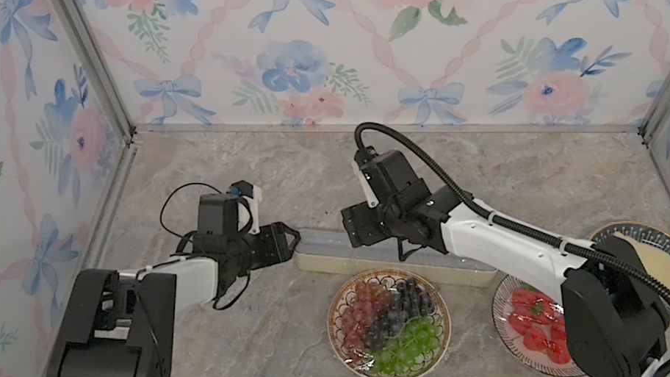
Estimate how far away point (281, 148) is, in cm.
120.6
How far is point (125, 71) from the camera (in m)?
1.15
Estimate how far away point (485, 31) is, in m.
1.08
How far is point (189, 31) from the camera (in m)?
1.08
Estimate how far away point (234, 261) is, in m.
0.78
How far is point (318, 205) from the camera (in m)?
1.10
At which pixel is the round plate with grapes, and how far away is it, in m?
(391, 311), 0.896 m
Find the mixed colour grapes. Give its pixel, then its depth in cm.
(375, 312), 92.6 cm
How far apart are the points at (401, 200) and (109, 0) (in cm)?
69.5
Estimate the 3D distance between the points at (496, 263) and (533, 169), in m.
0.59
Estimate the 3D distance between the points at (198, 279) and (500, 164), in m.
0.72
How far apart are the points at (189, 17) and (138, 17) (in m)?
0.10
